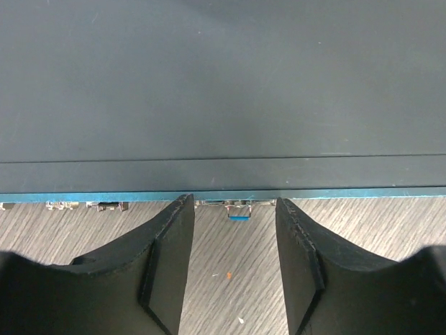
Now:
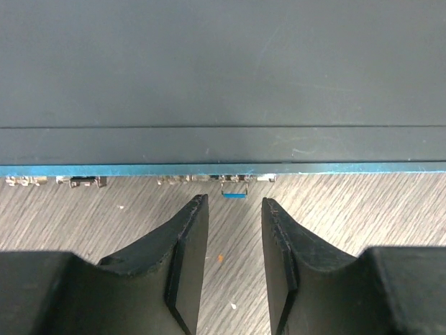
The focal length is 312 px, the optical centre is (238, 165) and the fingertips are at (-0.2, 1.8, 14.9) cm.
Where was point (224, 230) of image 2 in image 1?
[231, 250]
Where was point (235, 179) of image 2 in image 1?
[238, 204]
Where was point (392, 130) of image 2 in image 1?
[377, 159]
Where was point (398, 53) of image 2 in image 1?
[380, 92]
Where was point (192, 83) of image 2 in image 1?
[199, 122]
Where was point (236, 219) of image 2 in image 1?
[242, 239]
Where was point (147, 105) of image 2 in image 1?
[162, 141]
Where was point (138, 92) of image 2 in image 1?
[154, 130]
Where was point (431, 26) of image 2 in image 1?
[408, 67]
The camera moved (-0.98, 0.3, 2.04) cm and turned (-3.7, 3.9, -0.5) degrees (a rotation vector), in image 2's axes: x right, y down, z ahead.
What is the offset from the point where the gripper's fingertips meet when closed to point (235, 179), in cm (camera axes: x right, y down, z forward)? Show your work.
Match in image 1: (238, 204)
Lens distortion: small
Without the rotation = (238, 204) rotated by (3.7, -3.9, 0.5) degrees = (217, 184)
Shift in x = 217 − 235 = -18 px
Pixels from centre = 217 − 238 = -21 px
Depth = (focal length × move right − pixels from centre × move ahead) / shift = (312 × (-0.98) − (-21) × 2.04) / (-18) = (-305.76 − (-42.84)) / (-18) = -262.92 / (-18) = 14.6 cm
Right of the camera = (x − centre x) × depth / focal length = (235 − 238) × 14.6 / 312 = -0.1 cm
Down from the camera = (y − centre y) × depth / focal length = (179 − 165) × 14.6 / 312 = 0.7 cm
Offset = (right, down, depth) − fingertips = (-0.1, 0.7, 14.6) − (-0.2, 1.8, 14.9) = (0.1, -1.1, -0.3) cm
Would the fingertips close on that exact spot? maybe
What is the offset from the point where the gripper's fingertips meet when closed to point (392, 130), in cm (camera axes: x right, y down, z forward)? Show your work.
Match in image 1: (377, 159)
Lens distortion: small
Without the rotation = (377, 159) rotated by (3.7, -3.9, 0.5) degrees = (353, 140)
Shift in x = 353 − 392 = -39 px
Pixels from centre = 353 − 238 = 115 px
Depth = (focal length × move right − pixels from centre × move ahead) / shift = (312 × (-0.98) − 115 × 2.04) / (-39) = (-305.76 − 234.6) / (-39) = -540.36 / (-39) = 13.9 cm
Right of the camera = (x − centre x) × depth / focal length = (392 − 238) × 13.9 / 312 = 6.9 cm
Down from the camera = (y − centre y) × depth / focal length = (130 − 165) × 13.9 / 312 = -1.6 cm
Offset = (right, down, depth) − fingertips = (6.9, -1.6, 13.9) − (-0.2, 1.8, 14.9) = (7.1, -3.4, -1.0) cm
Would the fingertips close on that exact spot? no
